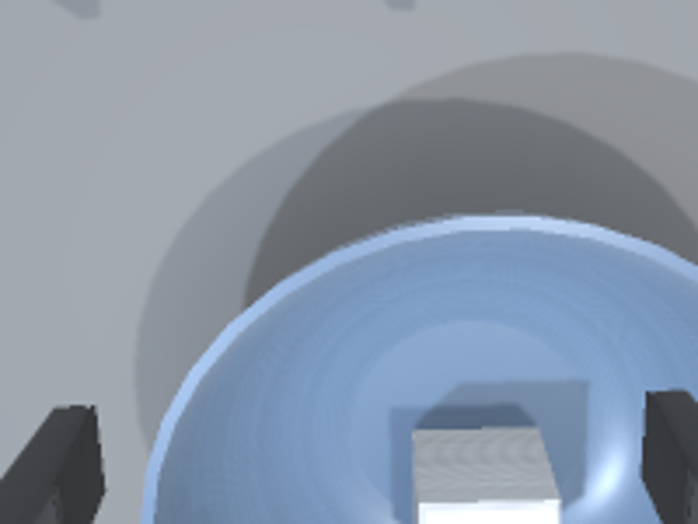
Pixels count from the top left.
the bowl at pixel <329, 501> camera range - 288 millimeters
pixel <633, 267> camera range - 233 millimeters
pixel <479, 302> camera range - 265 millimeters
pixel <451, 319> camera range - 268 millimeters
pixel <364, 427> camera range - 282 millimeters
